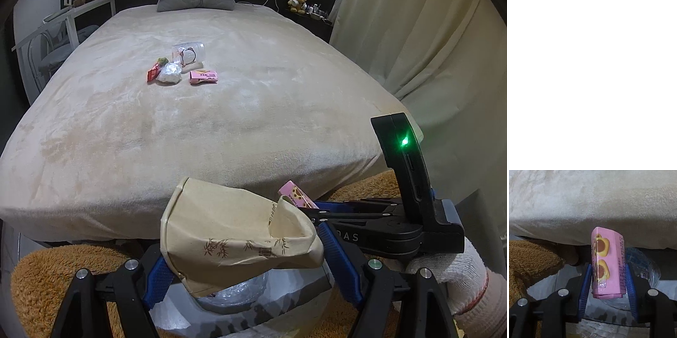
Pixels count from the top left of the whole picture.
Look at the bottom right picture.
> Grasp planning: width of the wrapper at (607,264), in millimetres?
30 millimeters.
